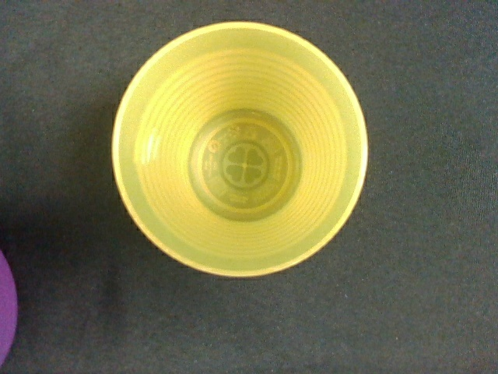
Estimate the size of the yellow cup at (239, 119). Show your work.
Real size ≈ 7.7 cm
Endpoints: (239, 22), (239, 276)
Apparent size = 276 − 22 = 254 px
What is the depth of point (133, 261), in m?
0.228
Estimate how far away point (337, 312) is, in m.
0.226
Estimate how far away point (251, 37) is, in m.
0.149
